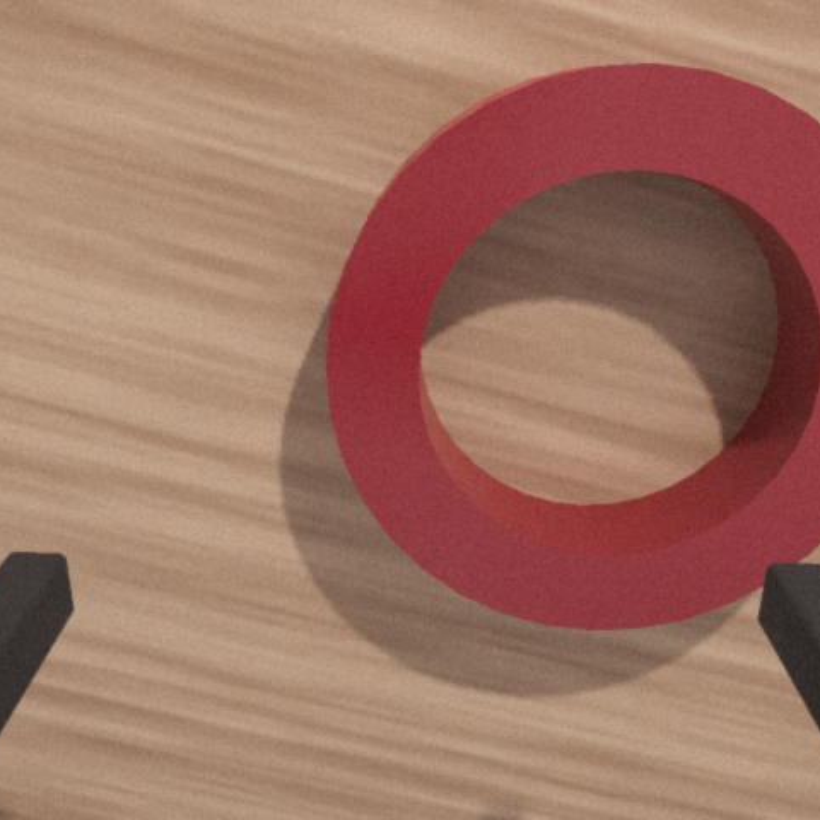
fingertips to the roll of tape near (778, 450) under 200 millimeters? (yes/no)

Yes.

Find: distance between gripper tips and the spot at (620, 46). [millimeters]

About 112 millimeters.

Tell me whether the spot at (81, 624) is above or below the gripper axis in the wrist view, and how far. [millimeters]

Down by 57 millimeters.

